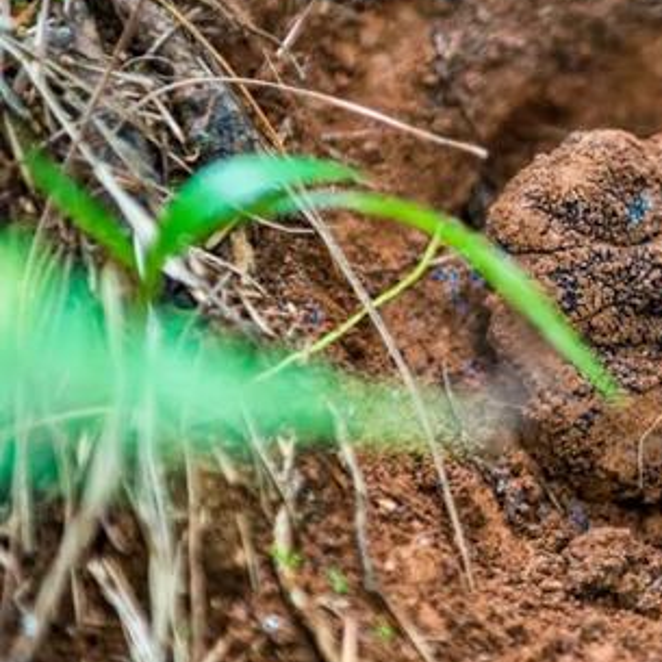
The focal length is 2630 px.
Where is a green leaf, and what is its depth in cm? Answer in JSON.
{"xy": [489, 272], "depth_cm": 29.5}
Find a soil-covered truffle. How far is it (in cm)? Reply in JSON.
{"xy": [650, 313], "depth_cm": 36.4}
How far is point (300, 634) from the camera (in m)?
0.321
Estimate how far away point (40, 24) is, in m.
0.334
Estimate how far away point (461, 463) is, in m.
0.354
